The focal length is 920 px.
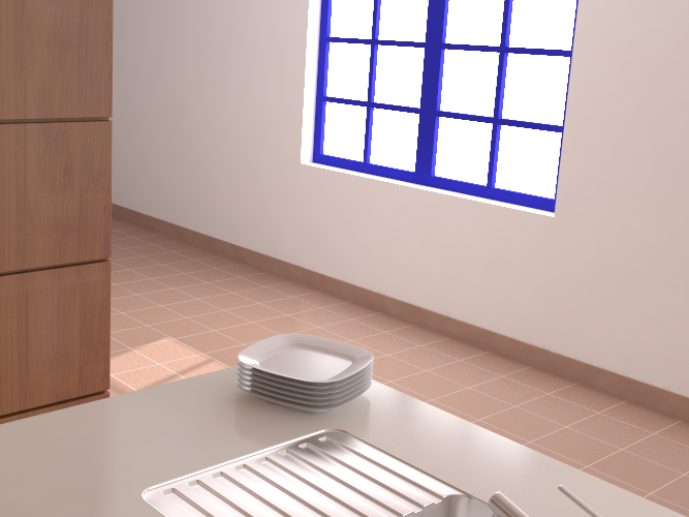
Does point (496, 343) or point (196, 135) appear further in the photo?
point (196, 135)

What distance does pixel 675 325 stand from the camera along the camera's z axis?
3.81 m

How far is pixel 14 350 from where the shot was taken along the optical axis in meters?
2.43

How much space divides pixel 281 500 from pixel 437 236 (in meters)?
3.39

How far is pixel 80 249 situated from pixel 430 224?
247 centimetres

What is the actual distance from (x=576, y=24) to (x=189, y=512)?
321 cm

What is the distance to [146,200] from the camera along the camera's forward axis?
659cm

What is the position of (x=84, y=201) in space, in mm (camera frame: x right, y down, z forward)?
(-717, -158, 2482)

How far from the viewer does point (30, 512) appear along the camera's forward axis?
1.25 meters

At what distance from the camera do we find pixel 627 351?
398cm

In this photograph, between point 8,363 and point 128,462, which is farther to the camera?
point 8,363

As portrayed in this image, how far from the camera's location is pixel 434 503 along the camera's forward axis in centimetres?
138

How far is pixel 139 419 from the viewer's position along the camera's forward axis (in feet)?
5.14

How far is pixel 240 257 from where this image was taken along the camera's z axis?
19.2 ft

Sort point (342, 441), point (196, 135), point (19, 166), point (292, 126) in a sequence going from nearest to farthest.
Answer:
point (342, 441)
point (19, 166)
point (292, 126)
point (196, 135)

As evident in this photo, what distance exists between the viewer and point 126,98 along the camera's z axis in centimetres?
662

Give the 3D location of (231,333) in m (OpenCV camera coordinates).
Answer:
(-0.55, 0.37, 4.48)

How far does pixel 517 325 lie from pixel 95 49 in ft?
8.54

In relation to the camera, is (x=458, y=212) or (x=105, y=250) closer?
(x=105, y=250)

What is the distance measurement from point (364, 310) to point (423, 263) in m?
0.47

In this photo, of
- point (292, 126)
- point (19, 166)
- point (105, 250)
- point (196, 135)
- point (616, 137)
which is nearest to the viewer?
point (19, 166)

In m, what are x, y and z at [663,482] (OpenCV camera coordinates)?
(1.10, 0.77, 3.28)

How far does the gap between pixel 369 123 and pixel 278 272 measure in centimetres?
113
